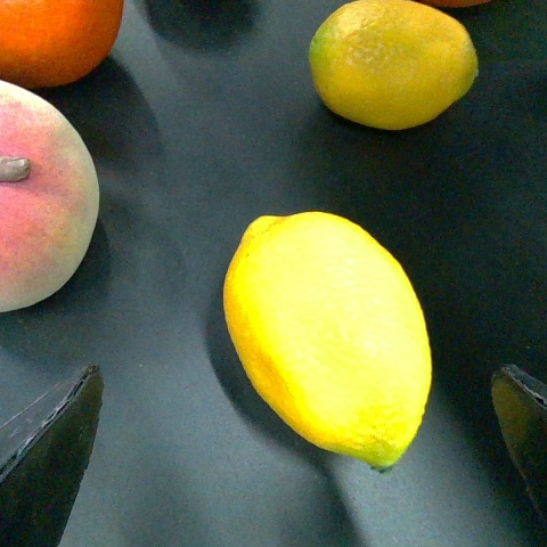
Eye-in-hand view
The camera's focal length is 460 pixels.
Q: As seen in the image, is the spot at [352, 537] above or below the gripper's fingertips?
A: Below
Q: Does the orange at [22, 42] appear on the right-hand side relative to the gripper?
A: Nope
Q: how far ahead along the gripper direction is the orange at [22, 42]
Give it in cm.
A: Approx. 12.5 cm
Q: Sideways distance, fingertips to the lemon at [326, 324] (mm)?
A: 13 mm right
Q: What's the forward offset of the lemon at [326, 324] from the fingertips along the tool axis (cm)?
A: Approx. 3.5 cm
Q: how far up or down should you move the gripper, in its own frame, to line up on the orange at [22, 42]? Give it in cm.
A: 6.2 cm up
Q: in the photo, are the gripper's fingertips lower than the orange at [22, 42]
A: Yep
